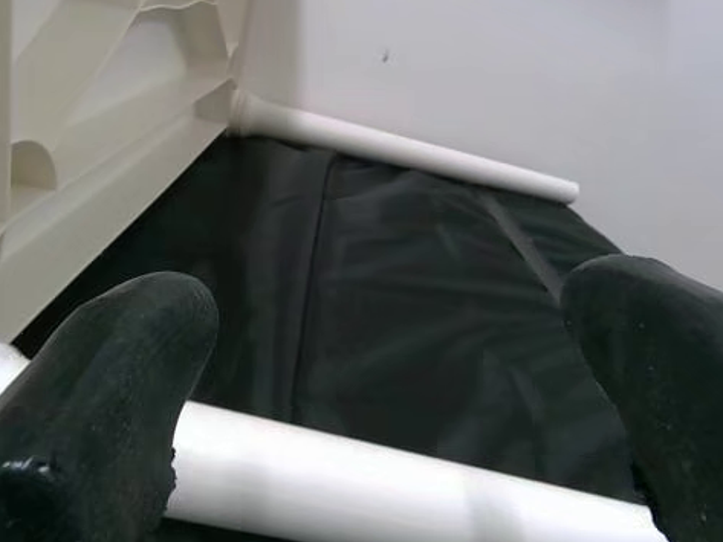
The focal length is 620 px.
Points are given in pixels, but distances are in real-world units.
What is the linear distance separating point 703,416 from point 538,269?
382 mm

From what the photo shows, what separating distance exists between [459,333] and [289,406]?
122 millimetres

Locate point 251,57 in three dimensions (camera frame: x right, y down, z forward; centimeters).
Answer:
(-11.3, -21.8, 61.4)

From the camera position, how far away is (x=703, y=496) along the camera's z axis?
0.072 metres

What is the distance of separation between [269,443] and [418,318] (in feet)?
0.547

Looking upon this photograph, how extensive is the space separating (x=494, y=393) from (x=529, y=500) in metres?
0.090

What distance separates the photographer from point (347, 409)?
0.847 feet

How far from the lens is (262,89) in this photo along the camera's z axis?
62.7 cm

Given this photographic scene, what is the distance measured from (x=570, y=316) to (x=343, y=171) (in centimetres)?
47.2

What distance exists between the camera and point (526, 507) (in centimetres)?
20.2

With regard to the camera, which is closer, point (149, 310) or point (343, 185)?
point (149, 310)

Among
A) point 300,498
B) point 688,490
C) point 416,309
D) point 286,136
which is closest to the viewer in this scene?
point 688,490

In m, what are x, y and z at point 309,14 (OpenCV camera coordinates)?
(-0.052, -0.256, 0.600)

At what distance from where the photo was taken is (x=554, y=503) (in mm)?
205

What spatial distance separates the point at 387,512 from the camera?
0.188 m

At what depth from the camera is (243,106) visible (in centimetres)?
60.8

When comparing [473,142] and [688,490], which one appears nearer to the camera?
[688,490]

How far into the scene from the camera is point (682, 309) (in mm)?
76

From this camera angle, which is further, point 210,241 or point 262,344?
point 210,241

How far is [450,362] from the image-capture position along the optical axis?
0.307 meters

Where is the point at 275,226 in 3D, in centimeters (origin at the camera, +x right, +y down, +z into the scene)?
(-5.6, -2.9, 40.2)

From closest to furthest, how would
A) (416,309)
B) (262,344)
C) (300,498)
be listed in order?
(300,498), (262,344), (416,309)
